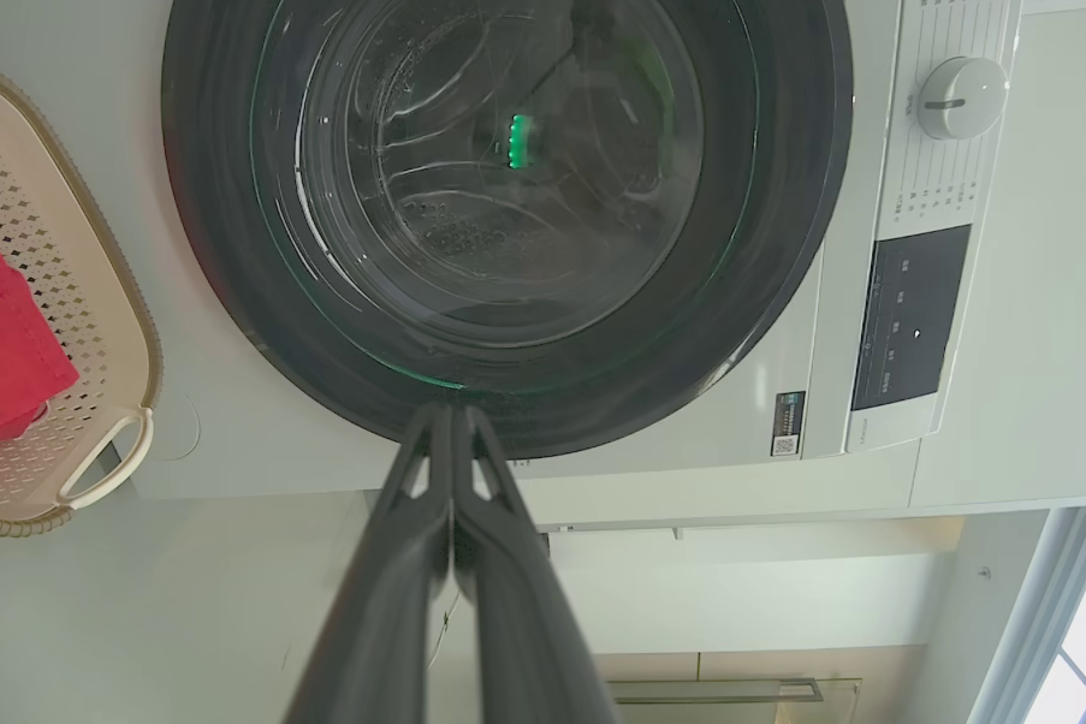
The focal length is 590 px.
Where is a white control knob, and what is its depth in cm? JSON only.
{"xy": [965, 90], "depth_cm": 40.4}
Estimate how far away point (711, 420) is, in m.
0.52
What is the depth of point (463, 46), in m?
0.44
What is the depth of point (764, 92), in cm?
39.6
